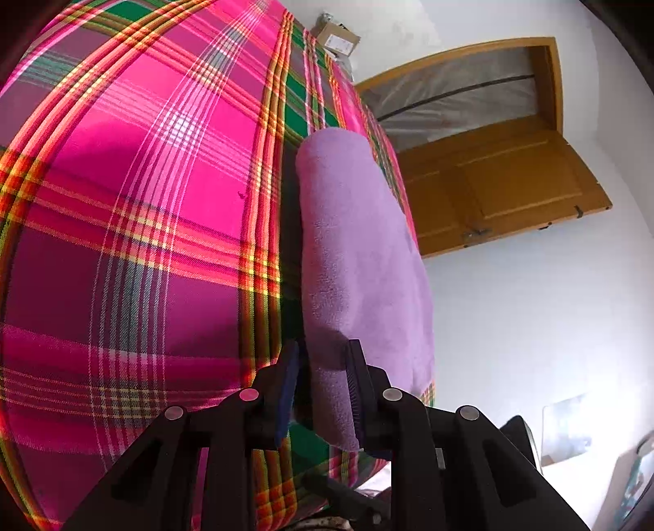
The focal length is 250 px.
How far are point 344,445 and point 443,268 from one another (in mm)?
1581

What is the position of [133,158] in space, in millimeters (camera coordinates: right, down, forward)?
(-89, -57, 81)

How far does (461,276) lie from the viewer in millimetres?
1411

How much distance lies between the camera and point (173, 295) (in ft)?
0.306

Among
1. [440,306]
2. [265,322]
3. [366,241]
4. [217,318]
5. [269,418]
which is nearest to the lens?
[269,418]

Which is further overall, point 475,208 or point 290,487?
point 475,208

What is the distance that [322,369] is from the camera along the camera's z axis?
12.2 cm

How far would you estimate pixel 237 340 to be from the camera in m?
0.116

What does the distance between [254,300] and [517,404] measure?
157.1 centimetres

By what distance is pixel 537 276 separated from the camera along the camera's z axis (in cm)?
110.9

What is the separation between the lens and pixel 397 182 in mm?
567

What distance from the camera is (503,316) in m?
1.194

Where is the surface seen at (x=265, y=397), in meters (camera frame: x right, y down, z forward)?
(-0.021, 0.041, 0.080)

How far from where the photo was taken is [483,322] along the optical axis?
4.136 ft

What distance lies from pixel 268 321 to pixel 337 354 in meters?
0.043

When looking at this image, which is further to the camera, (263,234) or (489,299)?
(489,299)

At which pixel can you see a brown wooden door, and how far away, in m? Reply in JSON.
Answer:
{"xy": [511, 192], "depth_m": 1.199}

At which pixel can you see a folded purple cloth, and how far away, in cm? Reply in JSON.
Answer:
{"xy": [360, 253], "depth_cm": 15.2}

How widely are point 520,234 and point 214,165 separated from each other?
5.606 feet
